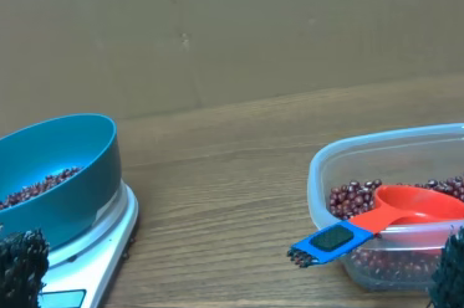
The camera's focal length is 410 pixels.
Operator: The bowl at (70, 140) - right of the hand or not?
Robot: no
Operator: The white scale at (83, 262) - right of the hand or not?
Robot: no
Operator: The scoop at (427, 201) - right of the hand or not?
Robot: yes
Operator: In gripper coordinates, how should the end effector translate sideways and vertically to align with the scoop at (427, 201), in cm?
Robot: Aligning the claw with the scoop at (427, 201) in gripper coordinates takes 13.6 cm to the right and 12.1 cm down.
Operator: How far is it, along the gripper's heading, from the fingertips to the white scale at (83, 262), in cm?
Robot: 18.7 cm from the fingertips.
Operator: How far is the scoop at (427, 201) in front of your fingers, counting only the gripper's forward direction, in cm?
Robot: Close to 17.6 cm.
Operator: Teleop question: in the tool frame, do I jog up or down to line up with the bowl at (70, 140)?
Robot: In the end effector's frame, pointing straight at the bowl at (70, 140) requires the gripper to move down.
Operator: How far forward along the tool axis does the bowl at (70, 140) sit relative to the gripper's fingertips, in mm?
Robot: Estimated 318 mm.
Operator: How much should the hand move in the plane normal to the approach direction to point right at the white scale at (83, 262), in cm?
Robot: Move 14.1 cm to the left and 19.7 cm down.
